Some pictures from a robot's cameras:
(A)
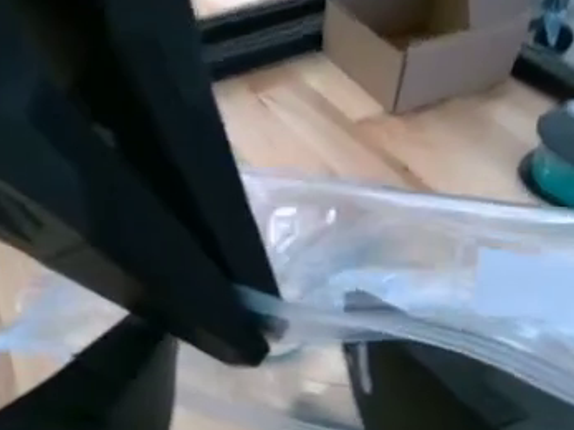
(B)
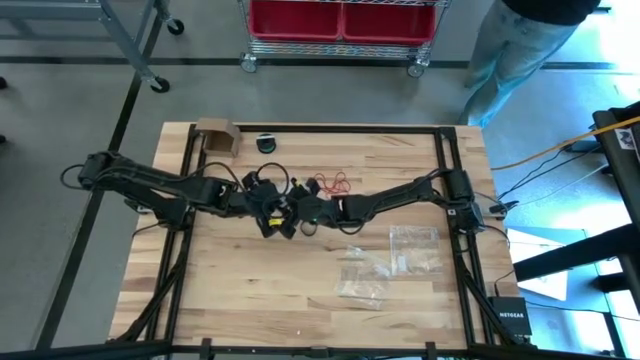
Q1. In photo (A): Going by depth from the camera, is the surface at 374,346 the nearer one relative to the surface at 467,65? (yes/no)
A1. yes

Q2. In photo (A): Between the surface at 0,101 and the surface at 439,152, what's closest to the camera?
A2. the surface at 0,101

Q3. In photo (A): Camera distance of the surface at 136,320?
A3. 8.4 cm

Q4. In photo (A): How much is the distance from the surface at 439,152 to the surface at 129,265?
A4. 33.2 cm

